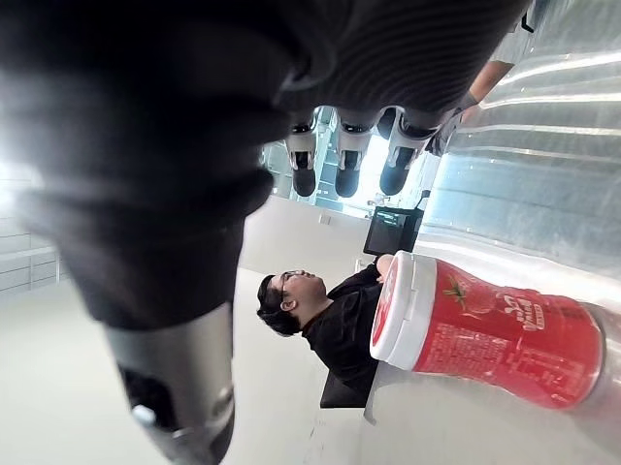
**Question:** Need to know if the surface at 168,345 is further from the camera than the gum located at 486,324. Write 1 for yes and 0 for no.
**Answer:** 0

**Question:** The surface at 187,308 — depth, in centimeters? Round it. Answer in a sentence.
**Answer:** Along the camera's viewing axis, the surface at 187,308 is 6 cm out.

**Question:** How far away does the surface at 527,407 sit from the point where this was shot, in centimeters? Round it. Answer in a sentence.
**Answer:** The surface at 527,407 lies at roughly 17 cm from the camera.

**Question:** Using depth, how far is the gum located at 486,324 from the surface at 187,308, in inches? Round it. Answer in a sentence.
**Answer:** The real-world distance between the gum located at 486,324 and the surface at 187,308 is approximately 5 in.

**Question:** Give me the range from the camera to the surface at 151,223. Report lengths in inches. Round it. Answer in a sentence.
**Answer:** The distance from the camera to the surface at 151,223 is 2 in.

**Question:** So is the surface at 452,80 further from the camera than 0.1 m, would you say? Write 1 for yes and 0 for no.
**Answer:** 0

